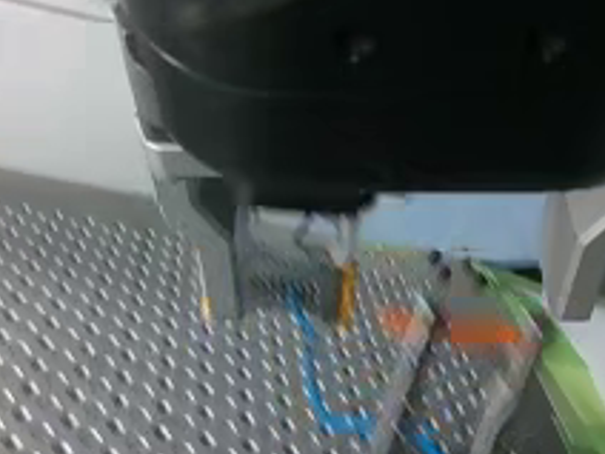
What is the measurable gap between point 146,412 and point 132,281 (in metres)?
0.132

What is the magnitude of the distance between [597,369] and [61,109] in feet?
2.450

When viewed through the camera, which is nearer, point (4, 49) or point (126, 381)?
point (126, 381)

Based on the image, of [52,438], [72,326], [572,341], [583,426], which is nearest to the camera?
[52,438]

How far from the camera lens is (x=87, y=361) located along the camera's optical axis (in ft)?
1.410

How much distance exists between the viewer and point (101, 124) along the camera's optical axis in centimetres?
109.1

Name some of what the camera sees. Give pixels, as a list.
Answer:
- blue cable (332, 421)

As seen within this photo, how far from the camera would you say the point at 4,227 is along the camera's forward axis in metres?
0.547

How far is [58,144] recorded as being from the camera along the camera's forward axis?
1091 millimetres

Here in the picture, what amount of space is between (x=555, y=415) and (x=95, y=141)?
755 mm

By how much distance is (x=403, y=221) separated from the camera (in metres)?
0.715

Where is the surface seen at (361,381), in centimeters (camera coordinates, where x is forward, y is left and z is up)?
(47.6, -3.2, -8.5)

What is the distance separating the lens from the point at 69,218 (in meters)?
0.579

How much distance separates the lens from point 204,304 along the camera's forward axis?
512 mm

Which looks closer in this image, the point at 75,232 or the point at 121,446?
the point at 121,446

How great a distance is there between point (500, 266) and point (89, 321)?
35.8cm

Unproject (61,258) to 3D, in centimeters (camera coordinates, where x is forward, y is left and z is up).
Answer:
(52.5, 14.4, -1.9)

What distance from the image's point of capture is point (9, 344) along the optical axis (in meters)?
0.428
